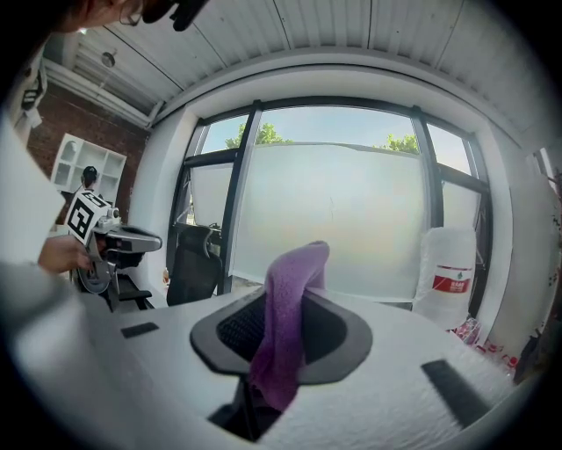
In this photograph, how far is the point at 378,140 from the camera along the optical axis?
37.75 inches

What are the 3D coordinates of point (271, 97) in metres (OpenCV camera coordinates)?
(-0.132, -1.365, 1.148)

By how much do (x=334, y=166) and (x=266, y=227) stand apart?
0.78 m

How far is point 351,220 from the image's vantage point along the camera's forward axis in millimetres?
961

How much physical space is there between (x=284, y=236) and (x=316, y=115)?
126.3cm

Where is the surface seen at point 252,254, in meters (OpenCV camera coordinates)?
(-0.282, 0.308, 1.153)

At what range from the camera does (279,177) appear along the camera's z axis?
1.15m

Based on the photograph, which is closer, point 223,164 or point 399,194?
point 399,194

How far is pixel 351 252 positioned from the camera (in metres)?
0.94

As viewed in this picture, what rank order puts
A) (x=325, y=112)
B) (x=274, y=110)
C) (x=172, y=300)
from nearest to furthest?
1. (x=172, y=300)
2. (x=325, y=112)
3. (x=274, y=110)

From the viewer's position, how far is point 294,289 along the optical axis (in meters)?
0.09

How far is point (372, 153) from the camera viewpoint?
3.112ft

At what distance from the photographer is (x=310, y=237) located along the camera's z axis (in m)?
1.03

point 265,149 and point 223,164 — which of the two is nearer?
point 265,149

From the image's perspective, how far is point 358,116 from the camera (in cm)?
102.6

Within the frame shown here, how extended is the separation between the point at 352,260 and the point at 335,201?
0.48 metres

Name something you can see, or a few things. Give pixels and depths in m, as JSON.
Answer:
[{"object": "cloth", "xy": [285, 315], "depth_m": 0.081}]

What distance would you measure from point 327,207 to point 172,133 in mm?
2015
